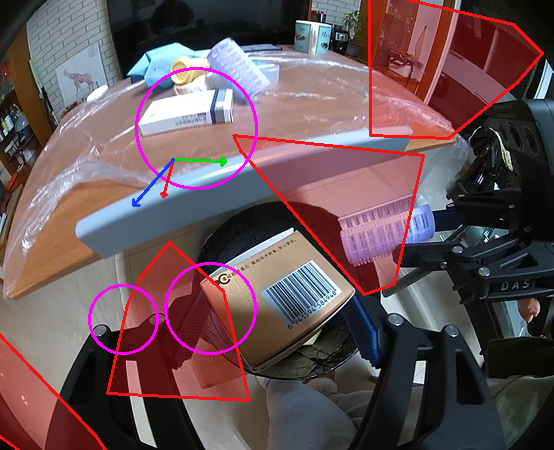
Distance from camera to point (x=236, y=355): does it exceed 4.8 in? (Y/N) Y
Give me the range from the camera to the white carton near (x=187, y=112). 6.3 in
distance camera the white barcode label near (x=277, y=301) 3.2 in
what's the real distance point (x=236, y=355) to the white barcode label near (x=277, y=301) 6.4 in
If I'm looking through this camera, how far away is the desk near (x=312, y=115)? 7.5 in
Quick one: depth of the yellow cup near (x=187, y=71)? 6.7 in
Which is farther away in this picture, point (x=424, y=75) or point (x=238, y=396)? point (x=424, y=75)
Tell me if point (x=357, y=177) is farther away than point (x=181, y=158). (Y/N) Y
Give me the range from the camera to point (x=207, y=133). 6.6 in
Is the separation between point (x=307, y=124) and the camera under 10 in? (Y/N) Y
